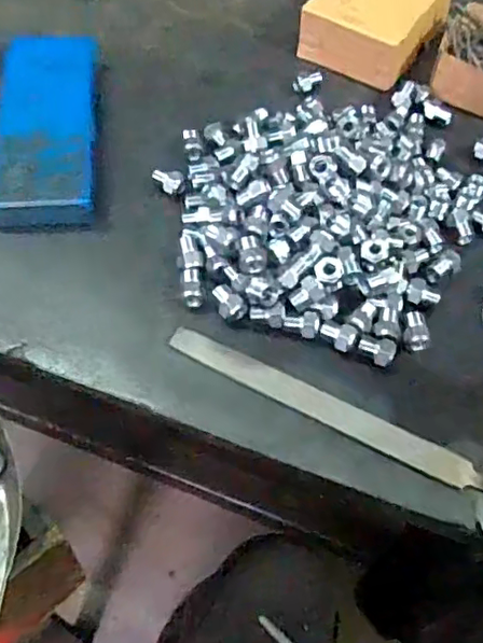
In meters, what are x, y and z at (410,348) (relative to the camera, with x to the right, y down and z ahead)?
(0.138, 0.022, 0.514)

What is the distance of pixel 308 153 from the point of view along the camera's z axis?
0.562 meters

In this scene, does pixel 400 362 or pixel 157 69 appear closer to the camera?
pixel 400 362

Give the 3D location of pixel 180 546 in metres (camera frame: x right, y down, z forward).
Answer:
(-0.096, 0.354, 0.986)

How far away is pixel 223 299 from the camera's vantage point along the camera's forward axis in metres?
0.525

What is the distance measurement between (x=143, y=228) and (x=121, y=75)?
0.727ft

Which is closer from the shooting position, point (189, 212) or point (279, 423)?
point (279, 423)

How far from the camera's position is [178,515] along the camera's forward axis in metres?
1.008

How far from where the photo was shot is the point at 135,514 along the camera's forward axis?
101.0cm

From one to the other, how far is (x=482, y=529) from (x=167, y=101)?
20.35 inches

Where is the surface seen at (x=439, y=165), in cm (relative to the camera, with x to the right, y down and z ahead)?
(20.1, -15.8, 64.2)

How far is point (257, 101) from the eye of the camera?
693mm

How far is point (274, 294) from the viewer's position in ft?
1.702

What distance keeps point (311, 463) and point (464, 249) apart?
25.8 centimetres

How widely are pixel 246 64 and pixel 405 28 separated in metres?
0.178

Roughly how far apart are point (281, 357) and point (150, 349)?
10.8 centimetres

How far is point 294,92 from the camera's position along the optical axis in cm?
70.7

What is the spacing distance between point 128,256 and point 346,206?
199mm

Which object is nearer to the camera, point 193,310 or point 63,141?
point 193,310

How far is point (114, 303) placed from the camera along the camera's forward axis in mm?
550

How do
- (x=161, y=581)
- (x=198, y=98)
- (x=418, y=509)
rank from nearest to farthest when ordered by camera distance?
1. (x=418, y=509)
2. (x=198, y=98)
3. (x=161, y=581)

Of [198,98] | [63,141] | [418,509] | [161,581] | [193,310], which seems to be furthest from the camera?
[161,581]

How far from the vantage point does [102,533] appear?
3.245 ft
